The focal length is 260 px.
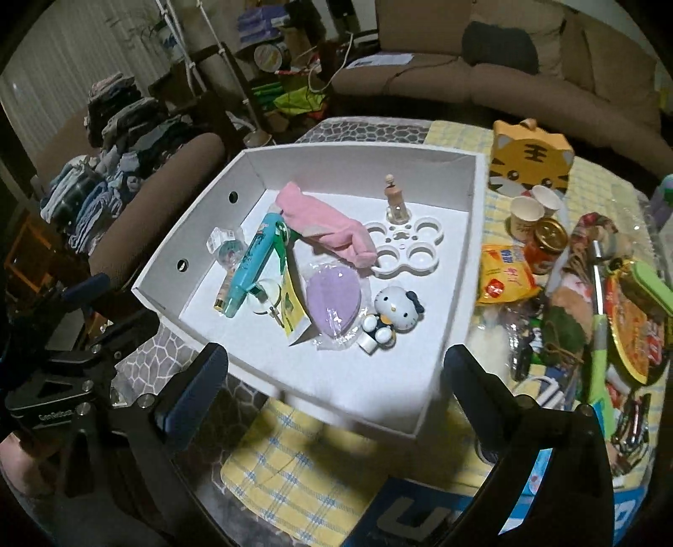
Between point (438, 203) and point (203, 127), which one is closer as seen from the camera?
point (438, 203)

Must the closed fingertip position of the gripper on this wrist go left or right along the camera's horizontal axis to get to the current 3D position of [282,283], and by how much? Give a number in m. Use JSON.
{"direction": "left", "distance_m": 0.064}

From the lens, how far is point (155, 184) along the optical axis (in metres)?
0.726

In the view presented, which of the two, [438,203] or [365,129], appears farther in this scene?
[365,129]

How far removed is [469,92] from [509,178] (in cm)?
70.5

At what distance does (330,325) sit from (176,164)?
875 millimetres

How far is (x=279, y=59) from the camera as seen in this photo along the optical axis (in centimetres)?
125.5

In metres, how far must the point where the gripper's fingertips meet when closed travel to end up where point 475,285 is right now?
0.111

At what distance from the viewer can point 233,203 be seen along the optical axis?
42.2cm

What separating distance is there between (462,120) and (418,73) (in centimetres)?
25.5

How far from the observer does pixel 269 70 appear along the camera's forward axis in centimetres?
134.2

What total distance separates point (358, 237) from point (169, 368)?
0.338 m

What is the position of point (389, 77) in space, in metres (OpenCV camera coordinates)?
(0.222, -0.783, 0.819)

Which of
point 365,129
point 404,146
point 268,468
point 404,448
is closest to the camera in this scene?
point 404,448

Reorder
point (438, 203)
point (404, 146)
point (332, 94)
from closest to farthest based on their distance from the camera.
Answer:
point (404, 146) → point (438, 203) → point (332, 94)

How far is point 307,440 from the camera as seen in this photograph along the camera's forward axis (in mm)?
228

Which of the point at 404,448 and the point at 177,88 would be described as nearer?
the point at 404,448

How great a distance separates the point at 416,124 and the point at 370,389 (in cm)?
55.5

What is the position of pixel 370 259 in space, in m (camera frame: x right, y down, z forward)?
(0.040, -0.014, 0.290)

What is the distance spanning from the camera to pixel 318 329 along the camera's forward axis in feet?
0.970

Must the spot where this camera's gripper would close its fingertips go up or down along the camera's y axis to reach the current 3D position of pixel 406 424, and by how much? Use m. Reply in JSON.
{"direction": "down", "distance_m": 0.112}

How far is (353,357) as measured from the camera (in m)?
0.268

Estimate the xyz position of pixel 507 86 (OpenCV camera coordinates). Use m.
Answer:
(0.649, -0.697, 0.623)

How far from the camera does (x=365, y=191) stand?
391 mm

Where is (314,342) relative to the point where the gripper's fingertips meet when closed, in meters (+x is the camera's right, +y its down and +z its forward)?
(-0.024, 0.044, 0.160)

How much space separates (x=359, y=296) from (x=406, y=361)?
9.3cm

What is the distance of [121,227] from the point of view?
647 mm
